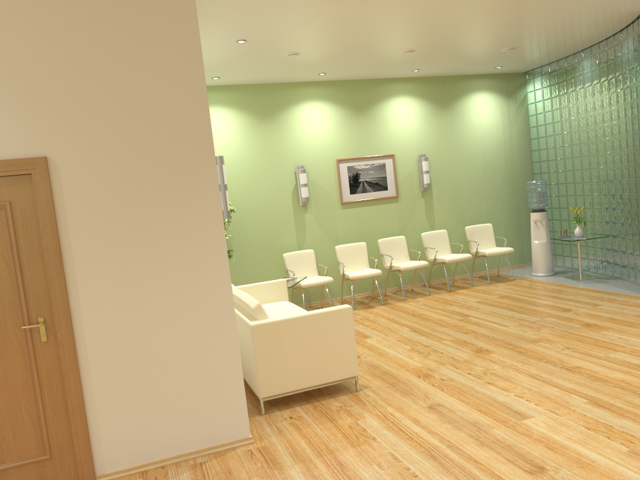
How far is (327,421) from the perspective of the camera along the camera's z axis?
13.7 ft

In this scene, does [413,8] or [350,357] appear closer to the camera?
[350,357]

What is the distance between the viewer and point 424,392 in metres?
4.52

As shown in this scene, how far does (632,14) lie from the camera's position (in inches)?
253

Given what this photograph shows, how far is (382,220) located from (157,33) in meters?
5.63

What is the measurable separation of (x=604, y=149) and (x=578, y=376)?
4659 millimetres

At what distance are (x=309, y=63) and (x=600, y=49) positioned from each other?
4150 mm

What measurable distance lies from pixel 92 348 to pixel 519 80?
8.42m

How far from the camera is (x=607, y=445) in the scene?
133 inches

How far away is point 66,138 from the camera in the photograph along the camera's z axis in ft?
11.3

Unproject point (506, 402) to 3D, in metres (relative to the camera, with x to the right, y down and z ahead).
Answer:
(1.39, 1.22, 4.14)

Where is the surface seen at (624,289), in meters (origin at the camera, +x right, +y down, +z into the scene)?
(4.01, 0.65, 7.30)

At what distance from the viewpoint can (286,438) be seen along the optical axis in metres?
3.96

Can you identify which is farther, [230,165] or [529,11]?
[230,165]

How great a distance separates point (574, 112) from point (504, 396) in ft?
19.3

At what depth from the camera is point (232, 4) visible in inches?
183

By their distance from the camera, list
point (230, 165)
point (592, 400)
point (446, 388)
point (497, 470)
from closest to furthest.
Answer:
point (497, 470) → point (592, 400) → point (446, 388) → point (230, 165)

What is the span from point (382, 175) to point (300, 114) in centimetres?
161

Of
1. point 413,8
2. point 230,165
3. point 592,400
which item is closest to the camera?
point 592,400

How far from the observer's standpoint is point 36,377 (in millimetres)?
3465

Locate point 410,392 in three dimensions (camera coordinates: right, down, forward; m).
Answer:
(0.74, 1.25, 4.57)

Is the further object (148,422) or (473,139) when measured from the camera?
(473,139)

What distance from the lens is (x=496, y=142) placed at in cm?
941
